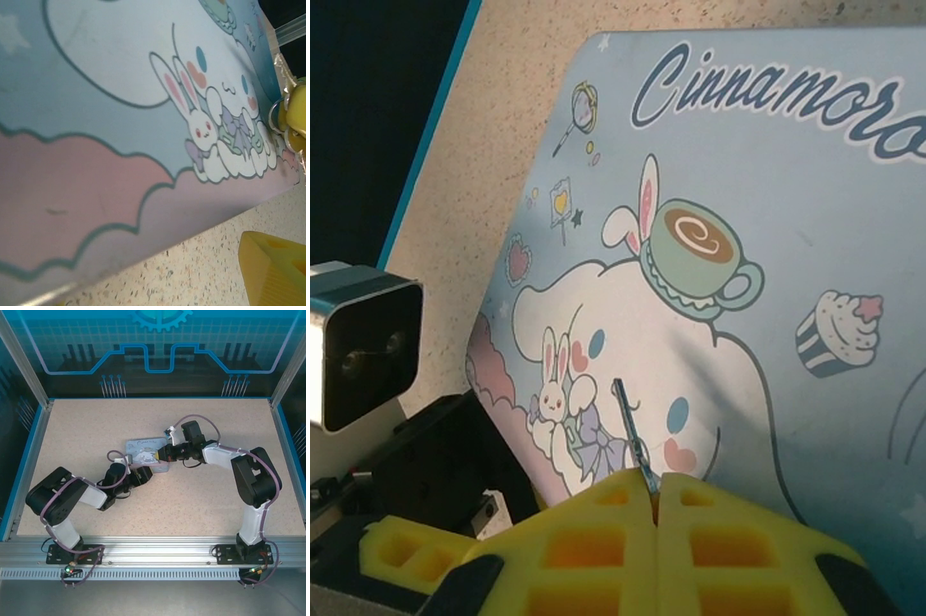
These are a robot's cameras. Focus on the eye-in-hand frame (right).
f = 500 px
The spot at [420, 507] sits 0.182 m from the camera.
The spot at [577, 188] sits 0.156 m from the camera.
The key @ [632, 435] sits 0.114 m from the camera.
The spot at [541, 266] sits 0.163 m from the camera.
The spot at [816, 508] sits 0.080 m from the camera.
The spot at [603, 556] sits 0.073 m from the camera.
